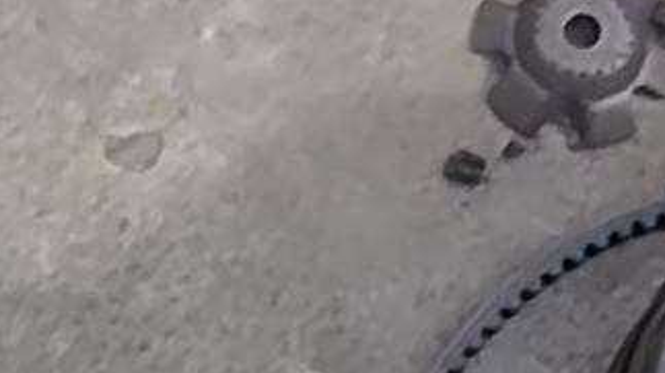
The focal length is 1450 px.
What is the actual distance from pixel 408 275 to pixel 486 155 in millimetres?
59

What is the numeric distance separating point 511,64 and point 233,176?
0.119 m

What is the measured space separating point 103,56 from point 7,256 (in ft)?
0.294

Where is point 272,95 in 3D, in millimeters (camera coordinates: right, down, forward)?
(-24, -37, 585)

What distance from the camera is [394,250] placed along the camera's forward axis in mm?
564

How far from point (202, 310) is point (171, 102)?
8.7 centimetres

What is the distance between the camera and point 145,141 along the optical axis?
581 millimetres

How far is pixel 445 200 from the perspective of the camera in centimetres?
56.9

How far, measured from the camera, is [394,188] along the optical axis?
575 millimetres

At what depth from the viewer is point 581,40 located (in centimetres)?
55.9

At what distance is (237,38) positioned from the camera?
1.937 ft

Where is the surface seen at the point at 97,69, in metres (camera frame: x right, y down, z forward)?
(-0.095, -0.048, 0.588)

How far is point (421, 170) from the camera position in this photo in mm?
576

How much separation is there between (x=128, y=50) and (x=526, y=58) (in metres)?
0.161

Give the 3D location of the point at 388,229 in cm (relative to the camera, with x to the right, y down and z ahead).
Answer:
(2.2, 1.7, 56.8)

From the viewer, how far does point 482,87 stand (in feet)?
1.901

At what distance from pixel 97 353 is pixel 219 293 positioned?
2.03 inches

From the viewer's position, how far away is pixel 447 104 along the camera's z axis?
1.905ft
